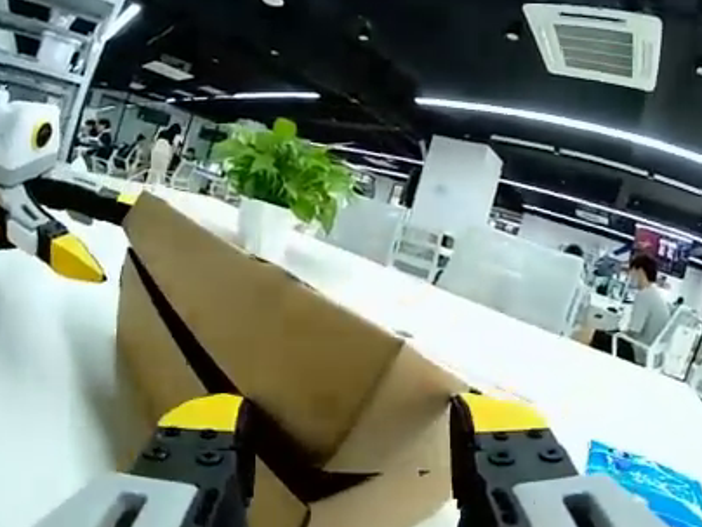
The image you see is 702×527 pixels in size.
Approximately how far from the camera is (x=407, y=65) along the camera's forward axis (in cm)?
343.1

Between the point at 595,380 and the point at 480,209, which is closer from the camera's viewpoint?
the point at 595,380

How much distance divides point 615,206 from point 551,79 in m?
2.784

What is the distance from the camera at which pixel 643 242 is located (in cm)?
247.9

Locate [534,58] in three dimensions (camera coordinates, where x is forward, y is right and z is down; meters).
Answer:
(2.444, 1.566, -1.683)

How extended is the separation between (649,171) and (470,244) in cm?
429.5

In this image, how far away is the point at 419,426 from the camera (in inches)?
4.17

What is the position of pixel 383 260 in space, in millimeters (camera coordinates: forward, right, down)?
(2012, 177, -18)

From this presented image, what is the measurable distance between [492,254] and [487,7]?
2121mm

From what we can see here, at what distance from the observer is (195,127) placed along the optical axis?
490.2cm

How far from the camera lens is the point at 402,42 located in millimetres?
3005

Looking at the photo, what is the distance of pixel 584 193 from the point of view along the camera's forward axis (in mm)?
4449

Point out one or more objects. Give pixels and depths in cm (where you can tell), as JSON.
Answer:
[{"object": "blue packet", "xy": [650, 487]}, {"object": "plant", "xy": [285, 183], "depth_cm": 79.9}, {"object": "box", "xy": [259, 331], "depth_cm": 11.2}]

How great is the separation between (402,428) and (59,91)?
8.643ft

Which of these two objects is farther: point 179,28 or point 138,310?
point 179,28

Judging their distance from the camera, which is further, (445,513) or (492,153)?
(492,153)

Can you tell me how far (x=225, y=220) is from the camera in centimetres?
119.9

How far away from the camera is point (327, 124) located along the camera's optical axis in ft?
16.412
